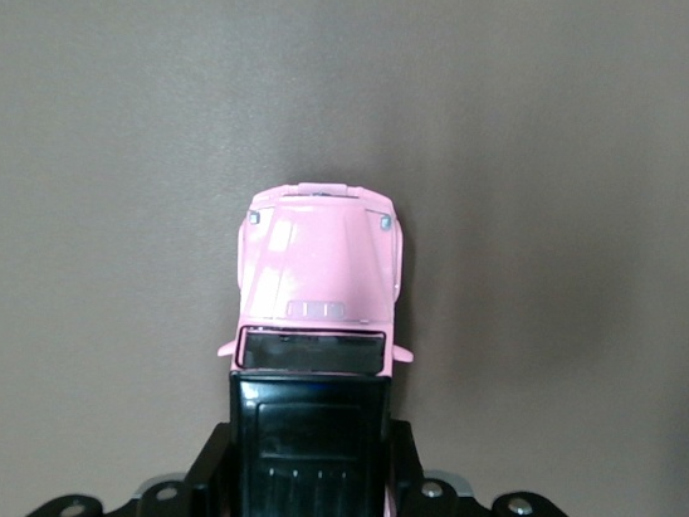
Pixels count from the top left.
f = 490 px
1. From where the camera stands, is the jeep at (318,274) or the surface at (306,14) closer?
jeep at (318,274)
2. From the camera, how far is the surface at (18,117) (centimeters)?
17.8
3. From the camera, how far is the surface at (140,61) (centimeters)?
17.5
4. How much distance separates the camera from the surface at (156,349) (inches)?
7.3
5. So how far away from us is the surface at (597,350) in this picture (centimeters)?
18.2
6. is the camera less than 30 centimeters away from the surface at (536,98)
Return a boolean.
true
